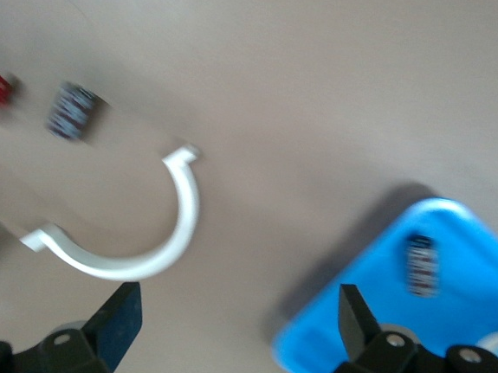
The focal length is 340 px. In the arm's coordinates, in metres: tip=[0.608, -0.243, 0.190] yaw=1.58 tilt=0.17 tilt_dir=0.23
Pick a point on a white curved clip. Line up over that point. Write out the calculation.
White curved clip: pixel (139, 266)
Spot straight below the gripper: (243, 188)
Gap right in the image ~ -0.111 m
Gap up in the image ~ -0.075 m
Image right, in the arm's axes = (cos(yaw), sin(yaw)) = (cos(1.58), sin(1.58)) = (-0.009, 1.000)
Image up, in the arm's axes = (-sin(yaw), cos(yaw)) = (-1.000, -0.009)
Move = gap right * image right + gap up * image up = -0.111 * (-0.009, 1.000) + (-0.075) * (-1.000, -0.009) = (0.076, -0.110) m
Target = tip + move = (0.608, -0.243) + (0.076, -0.110) = (0.684, -0.353) m
Distance to move = sqrt(0.076**2 + (-0.110)**2) = 0.134 m
Lined up before the move (within 0.02 m)? 0.134 >= 0.02, so no
